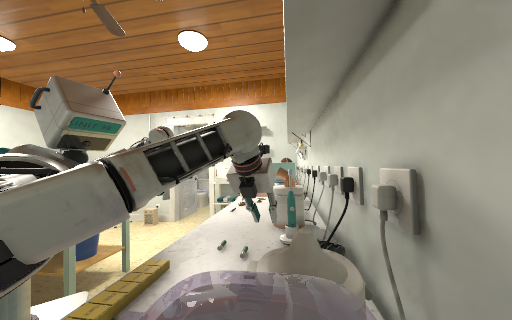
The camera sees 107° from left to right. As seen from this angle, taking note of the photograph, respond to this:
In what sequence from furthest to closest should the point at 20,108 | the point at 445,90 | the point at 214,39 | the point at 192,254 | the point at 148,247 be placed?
the point at 20,108, the point at 148,247, the point at 214,39, the point at 192,254, the point at 445,90

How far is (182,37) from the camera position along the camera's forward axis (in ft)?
7.345

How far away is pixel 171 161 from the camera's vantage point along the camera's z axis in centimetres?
25.8

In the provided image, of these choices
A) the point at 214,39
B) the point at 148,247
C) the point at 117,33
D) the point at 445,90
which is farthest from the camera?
the point at 148,247

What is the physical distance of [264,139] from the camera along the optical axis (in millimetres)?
3488

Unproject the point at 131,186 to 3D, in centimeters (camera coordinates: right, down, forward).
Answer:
(-13.5, 2.9, 20.8)

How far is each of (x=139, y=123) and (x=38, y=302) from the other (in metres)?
3.100

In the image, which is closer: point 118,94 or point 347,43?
point 347,43

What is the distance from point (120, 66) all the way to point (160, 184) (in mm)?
3625

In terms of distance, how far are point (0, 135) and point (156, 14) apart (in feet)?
11.572

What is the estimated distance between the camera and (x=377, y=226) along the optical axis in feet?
1.179

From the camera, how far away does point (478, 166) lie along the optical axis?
0.540 feet

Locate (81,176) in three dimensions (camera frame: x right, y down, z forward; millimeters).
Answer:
(-166, 16, 183)

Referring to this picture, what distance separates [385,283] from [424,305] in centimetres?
10.6

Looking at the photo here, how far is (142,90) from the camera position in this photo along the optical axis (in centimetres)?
384.2

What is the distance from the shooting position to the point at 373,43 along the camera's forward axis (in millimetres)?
350

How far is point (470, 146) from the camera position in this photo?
0.171 m

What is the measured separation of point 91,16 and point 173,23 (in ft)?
2.597

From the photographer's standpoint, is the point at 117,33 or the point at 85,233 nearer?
the point at 85,233

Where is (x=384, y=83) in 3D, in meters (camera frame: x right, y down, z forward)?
(0.212, -0.126, 0.316)

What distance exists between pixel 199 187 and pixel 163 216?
1755 millimetres

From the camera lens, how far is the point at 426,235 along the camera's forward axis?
0.756 ft

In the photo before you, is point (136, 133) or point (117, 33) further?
point (136, 133)
